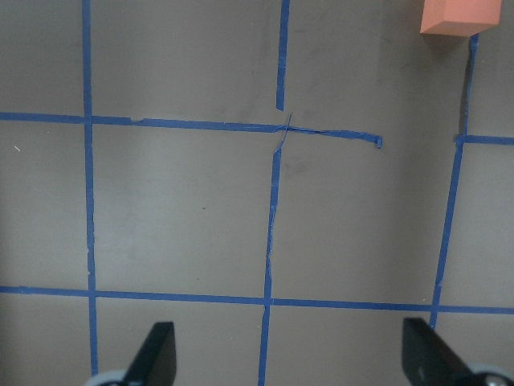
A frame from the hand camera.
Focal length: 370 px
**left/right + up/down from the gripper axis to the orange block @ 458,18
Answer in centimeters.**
Right by 20.3 cm, up by 22.3 cm.

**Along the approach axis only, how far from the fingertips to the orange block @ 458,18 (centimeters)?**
27.0 cm.

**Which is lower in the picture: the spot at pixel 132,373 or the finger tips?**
The spot at pixel 132,373.

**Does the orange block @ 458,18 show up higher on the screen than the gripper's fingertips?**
Yes.

